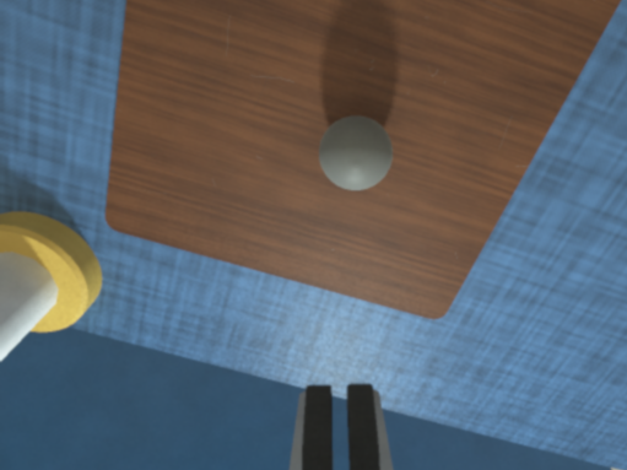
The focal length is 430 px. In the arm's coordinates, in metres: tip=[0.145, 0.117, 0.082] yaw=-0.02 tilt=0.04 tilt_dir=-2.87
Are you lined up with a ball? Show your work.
Ball: at (356, 152)
Spot straight below the gripper: (345, 173)
Gap right in the picture: about 0.006 m
Gap up in the picture: about 0.012 m
Picture right, in the arm's axes = (cos(yaw), sin(yaw)) = (cos(-0.02), sin(-0.02)) = (1.000, -0.020)
Picture up, in the arm's axes = (-sin(yaw), cos(yaw)) = (0.020, 1.000)
Move = gap right * picture right + gap up * picture up = 0.006 * (1.000, -0.020) + 0.012 * (0.020, 1.000) = (0.006, 0.012) m
Target = tip + move = (0.145, 0.117) + (0.006, 0.012) = (0.151, 0.129) m
Length of the move = sqrt(0.006^2 + 0.012^2) = 0.013 m
Lined up (within 0.02 m)? 0.013 < 0.02, so yes
